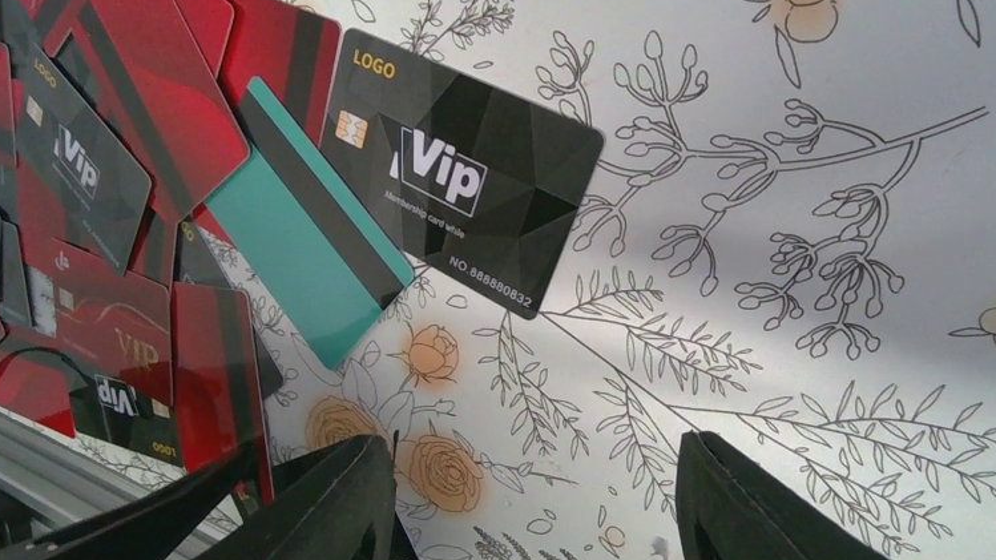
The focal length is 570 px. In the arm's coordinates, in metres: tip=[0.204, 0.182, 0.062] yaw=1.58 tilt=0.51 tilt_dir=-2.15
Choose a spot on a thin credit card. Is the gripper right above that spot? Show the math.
Thin credit card: pixel (282, 205)
Going straight down, the gripper lands at: (638, 359)
Error right in the picture ≈ -0.120 m
Error up in the picture ≈ 0.037 m
Picture right, in the arm's axes = (cos(yaw), sin(yaw)) = (cos(1.58), sin(1.58)) = (-0.009, 1.000)
Picture up, in the arm's axes = (-sin(yaw), cos(yaw)) = (-1.000, -0.009)
Move = error right · picture right + error up · picture up = -0.120 · (-0.009, 1.000) + 0.037 · (-1.000, -0.009) = (-0.036, -0.120) m
Goal = tip + move = (0.204, 0.182) + (-0.036, -0.120) = (0.168, 0.062) m
Length of the move = √((-0.036)² + (-0.120)²) = 0.125 m
Lined up (within 0.02 m)? 0.125 ≥ 0.02, so no
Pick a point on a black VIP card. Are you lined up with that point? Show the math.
Black VIP card: pixel (463, 162)
Going straight down, the gripper lands at: (638, 359)
Error right in the picture ≈ -0.049 m
Error up in the picture ≈ 0.049 m
Picture right, in the arm's axes = (cos(yaw), sin(yaw)) = (cos(1.58), sin(1.58)) = (-0.009, 1.000)
Picture up, in the arm's axes = (-sin(yaw), cos(yaw)) = (-1.000, -0.009)
Move = error right · picture right + error up · picture up = -0.049 · (-0.009, 1.000) + 0.049 · (-1.000, -0.009) = (-0.049, -0.049) m
Goal = tip + move = (0.204, 0.182) + (-0.049, -0.049) = (0.155, 0.133) m
Length of the move = √((-0.049)² + (-0.049)²) = 0.069 m
Lined up (within 0.02 m)? 0.069 ≥ 0.02, so no
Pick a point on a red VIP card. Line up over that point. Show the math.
Red VIP card: pixel (165, 108)
Going straight down, the gripper lands at: (638, 359)
Error right in the picture ≈ -0.169 m
Error up in the picture ≈ 0.072 m
Picture right, in the arm's axes = (cos(yaw), sin(yaw)) = (cos(1.58), sin(1.58)) = (-0.009, 1.000)
Picture up, in the arm's axes = (-sin(yaw), cos(yaw)) = (-1.000, -0.009)
Move = error right · picture right + error up · picture up = -0.169 · (-0.009, 1.000) + 0.072 · (-1.000, -0.009) = (-0.070, -0.170) m
Goal = tip + move = (0.204, 0.182) + (-0.070, -0.170) = (0.134, 0.012) m
Length of the move = √((-0.070)² + (-0.170)²) = 0.184 m
Lined up to begin with (within 0.02 m)? 0.184 ≥ 0.02, so no
